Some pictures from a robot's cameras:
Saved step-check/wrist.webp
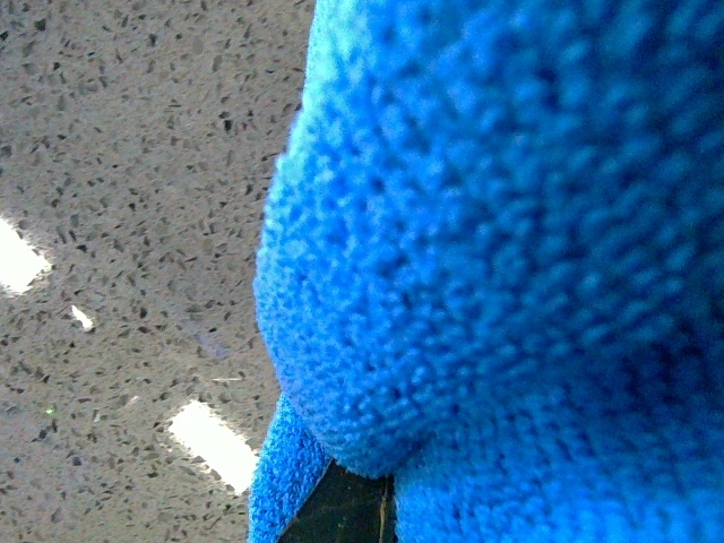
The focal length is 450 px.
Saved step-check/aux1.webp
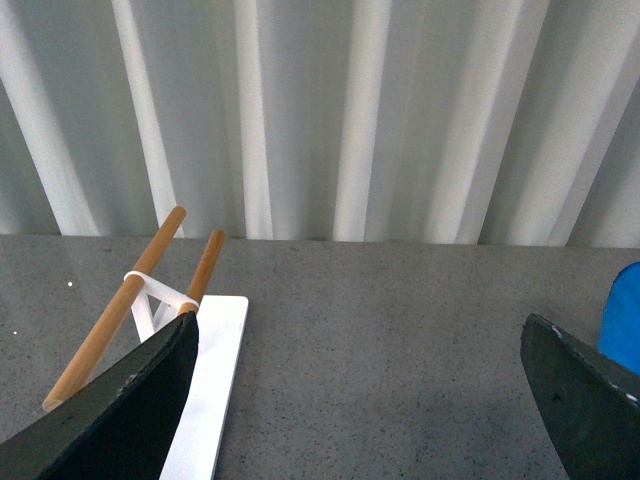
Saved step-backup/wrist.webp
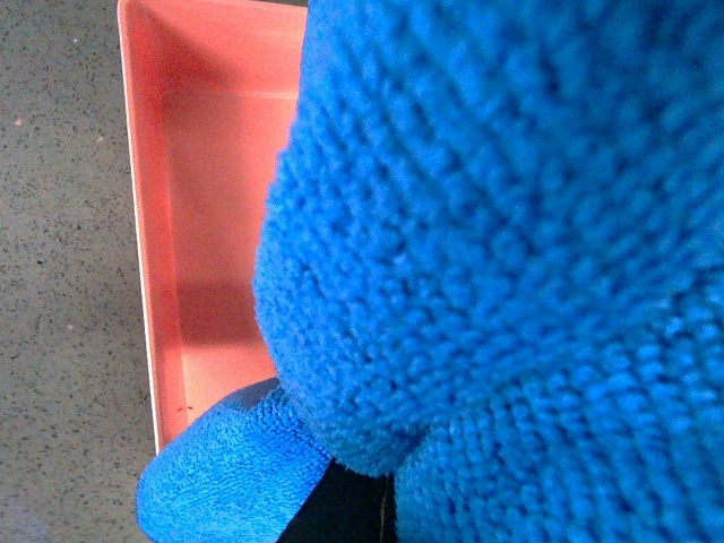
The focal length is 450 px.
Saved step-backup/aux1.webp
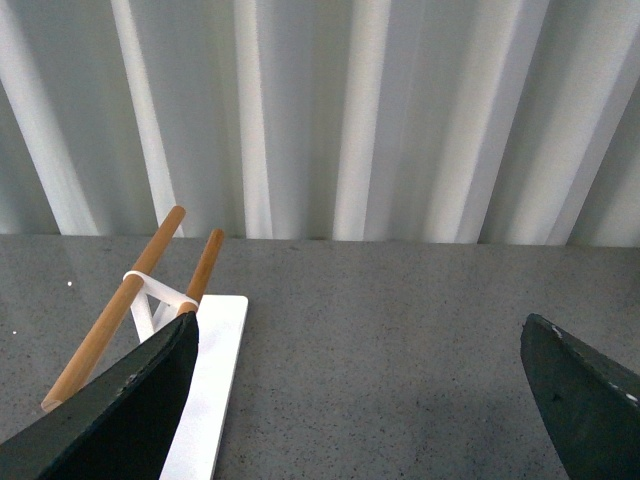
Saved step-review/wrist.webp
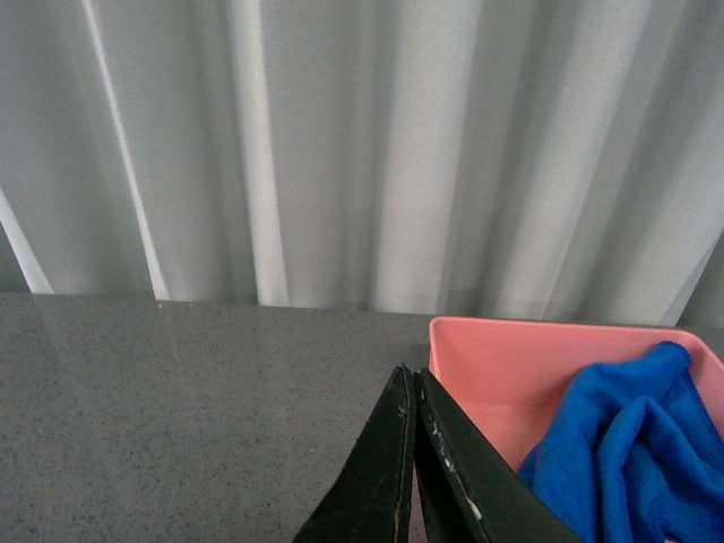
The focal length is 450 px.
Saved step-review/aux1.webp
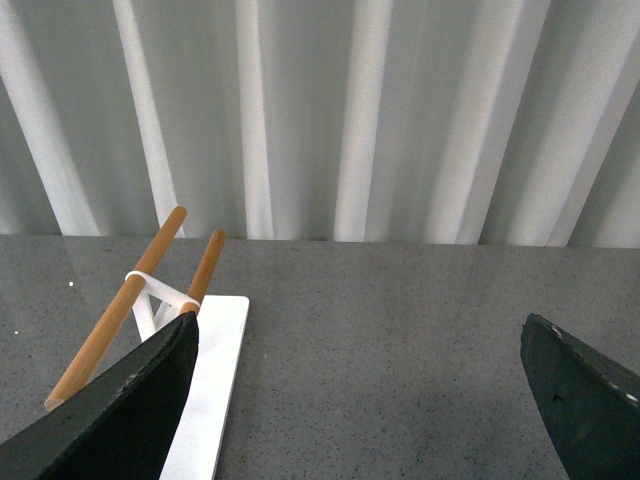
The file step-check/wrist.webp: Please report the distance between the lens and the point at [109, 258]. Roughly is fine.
119 mm
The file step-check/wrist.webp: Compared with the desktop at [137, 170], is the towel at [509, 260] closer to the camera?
yep
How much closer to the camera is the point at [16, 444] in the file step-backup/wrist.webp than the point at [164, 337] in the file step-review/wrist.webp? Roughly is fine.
255 mm
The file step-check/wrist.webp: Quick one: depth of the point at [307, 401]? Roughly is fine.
68 mm
